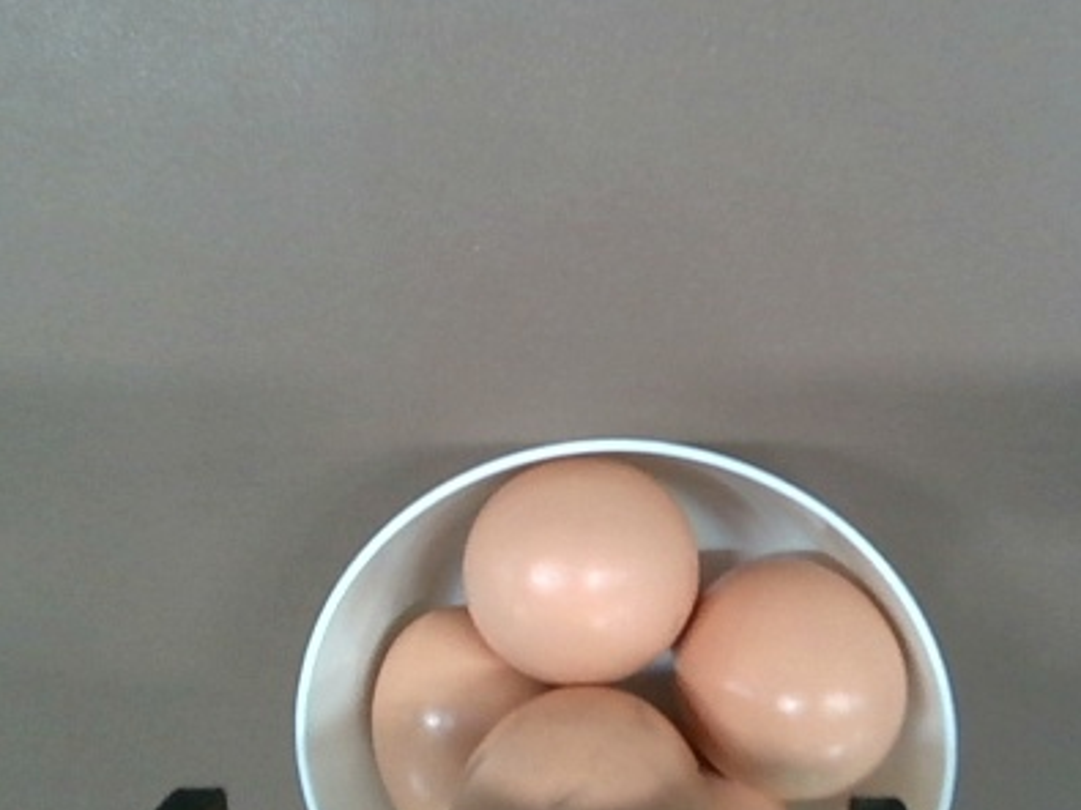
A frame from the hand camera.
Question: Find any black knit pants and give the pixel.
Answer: I don't see any black knit pants in this image.

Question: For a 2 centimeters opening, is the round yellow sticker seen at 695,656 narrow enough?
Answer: No round yellow sticker in view, so I can't say.

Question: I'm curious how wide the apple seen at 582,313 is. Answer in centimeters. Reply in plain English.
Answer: I can't answer that: there isn't an apple in the photo.

